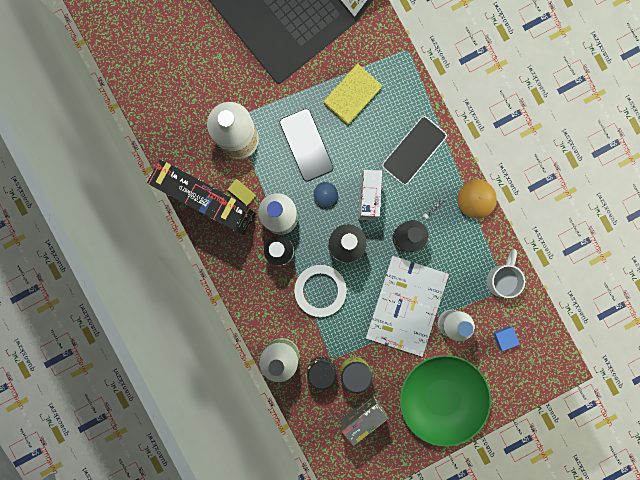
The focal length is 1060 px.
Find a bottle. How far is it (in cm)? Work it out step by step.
Location: (278, 213)
Edge pixels: (265, 226), (291, 200)
Size in pixels = √((291 - 265)² + (226 - 200)²) = 37 px
Real size ≈ 7.4 cm
Depth = focal length · real size / size in pixels = 1060 · 7.4 / 37 = 212.0 cm
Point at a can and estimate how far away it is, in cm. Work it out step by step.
Location: (356, 375)
Edge pixels: (347, 359), (363, 391)
Size in pixels = √((363 - 347)² + (391 - 359)²) = 36 px
Real size ≈ 7.5 cm
Depth = focal length · real size / size in pixels = 1060 · 7.5 / 36 = 220.8 cm
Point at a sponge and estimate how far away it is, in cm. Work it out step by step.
Location: (352, 94)
Edge pixels: (335, 113), (369, 75)
Size in pixels = √((369 - 335)² + (113 - 75)²) = 51 px
Real size ≈ 11.0 cm
Depth = focal length · real size / size in pixels = 1060 · 11.0 / 51 = 228.6 cm
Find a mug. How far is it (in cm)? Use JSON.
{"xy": [506, 278], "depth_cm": 230.6}
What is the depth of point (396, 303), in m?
2.299
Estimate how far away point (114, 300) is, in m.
1.822
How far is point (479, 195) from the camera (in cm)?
223.8
